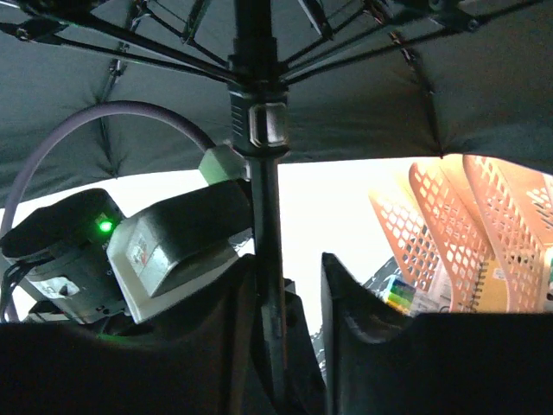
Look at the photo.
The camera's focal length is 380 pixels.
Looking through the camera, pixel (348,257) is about 34.2 in away.
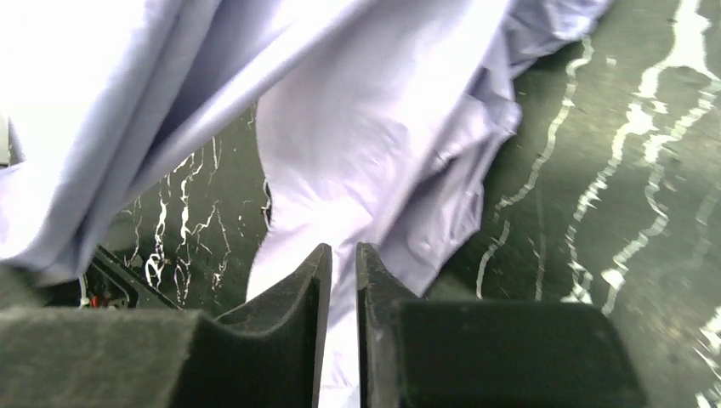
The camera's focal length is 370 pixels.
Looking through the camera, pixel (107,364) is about 1.2 in away.
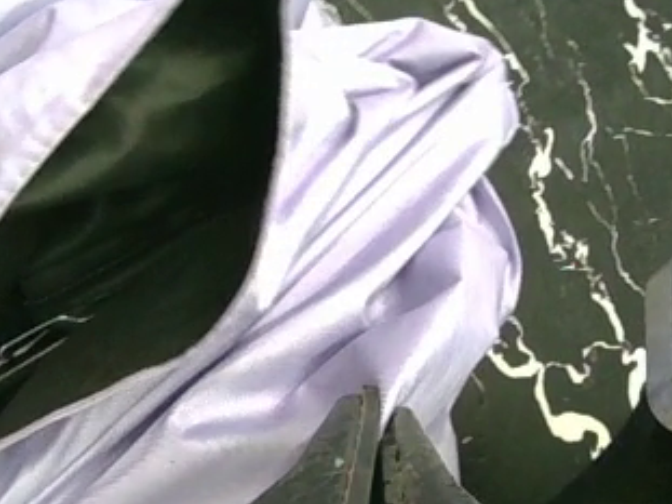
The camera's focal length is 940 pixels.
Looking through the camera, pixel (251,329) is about 7.3 in away.
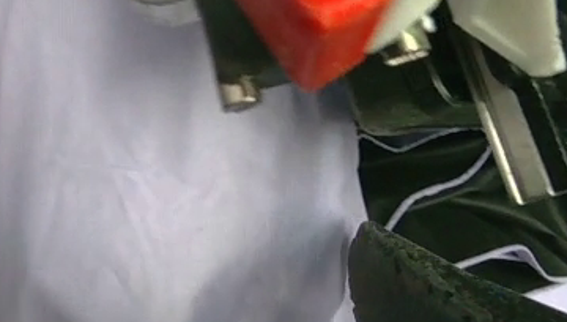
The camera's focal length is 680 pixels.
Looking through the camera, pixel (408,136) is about 8.8 in away.
